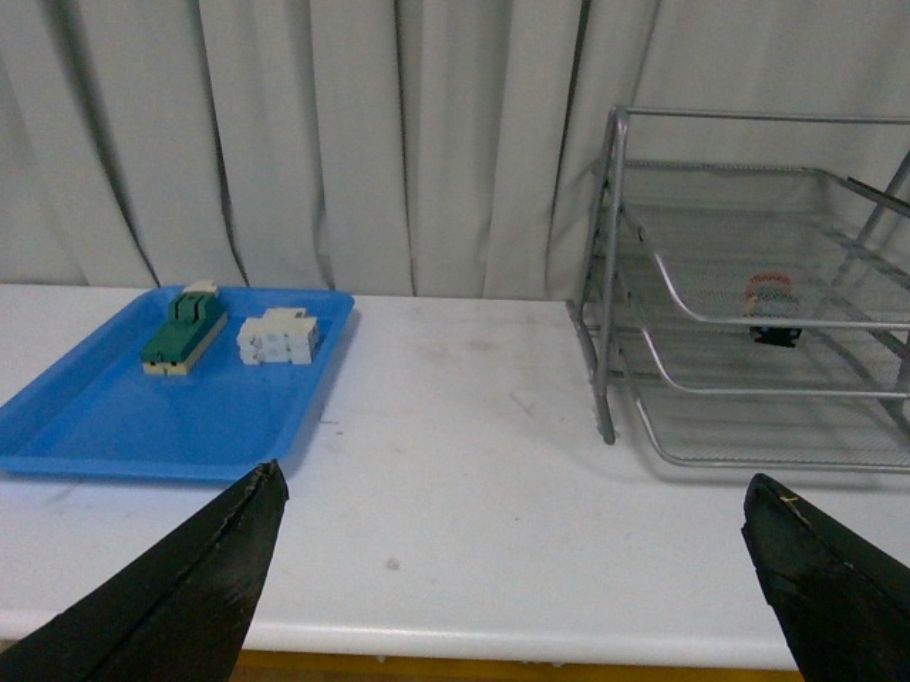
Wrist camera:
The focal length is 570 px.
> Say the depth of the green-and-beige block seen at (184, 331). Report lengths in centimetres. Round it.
Around 61 cm.
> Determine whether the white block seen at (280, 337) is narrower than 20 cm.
yes
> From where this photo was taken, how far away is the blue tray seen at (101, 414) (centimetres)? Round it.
Its depth is about 53 cm.
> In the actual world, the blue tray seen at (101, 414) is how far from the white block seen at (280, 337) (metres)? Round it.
Best guess: 0.18 m.
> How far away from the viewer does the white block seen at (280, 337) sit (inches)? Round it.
It's about 23 in away.
